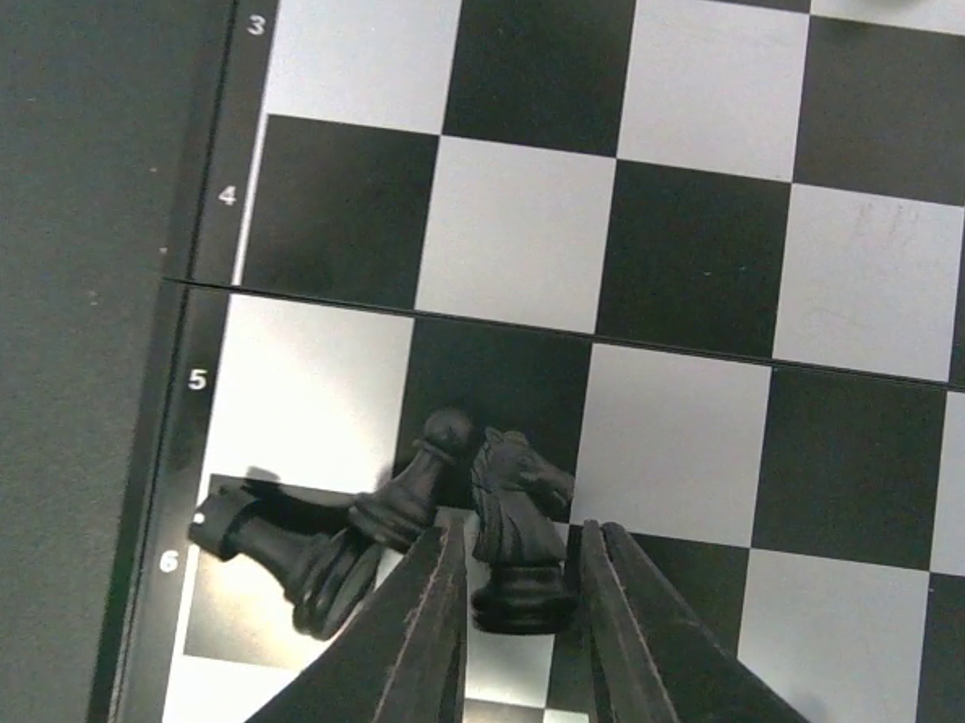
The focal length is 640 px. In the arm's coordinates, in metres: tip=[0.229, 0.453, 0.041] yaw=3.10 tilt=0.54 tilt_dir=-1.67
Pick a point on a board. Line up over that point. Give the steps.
Board: pixel (680, 213)
Where the gripper would land: (523, 551)
Gap right in the picture ≈ 0.029 m
Gap up in the picture ≈ 0.056 m
Picture right, in the arm's axes = (cos(yaw), sin(yaw)) = (cos(3.10), sin(3.10)) = (-0.999, 0.042)
Picture up, in the arm's axes = (-sin(yaw), cos(yaw)) = (-0.042, -0.999)
Move = gap right × picture right + gap up × picture up = 0.029 × (-0.999, 0.042) + 0.056 × (-0.042, -0.999) = (-0.031, -0.055) m
Goal = tip + move = (0.229, 0.453) + (-0.031, -0.055) = (0.198, 0.398) m
Distance to move = √((-0.031)² + (-0.055)²) = 0.063 m
Already lined up (within 0.02 m)? 0.063 ≥ 0.02, so no
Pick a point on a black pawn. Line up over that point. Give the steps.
Black pawn: pixel (391, 514)
Where the gripper would land: (523, 551)
Gap right in the picture ≈ -0.019 m
Gap up in the picture ≈ 0.006 m
Picture right, in the arm's axes = (cos(yaw), sin(yaw)) = (cos(3.10), sin(3.10)) = (-0.999, 0.042)
Picture up, in the arm's axes = (-sin(yaw), cos(yaw)) = (-0.042, -0.999)
Move = gap right × picture right + gap up × picture up = -0.019 × (-0.999, 0.042) + 0.006 × (-0.042, -0.999) = (0.019, -0.007) m
Goal = tip + move = (0.229, 0.453) + (0.019, -0.007) = (0.248, 0.446) m
Distance to move = √(0.019² + (-0.007)²) = 0.02025 m
Already lined up (within 0.02 m)? 0.02025 ≥ 0.02, so no
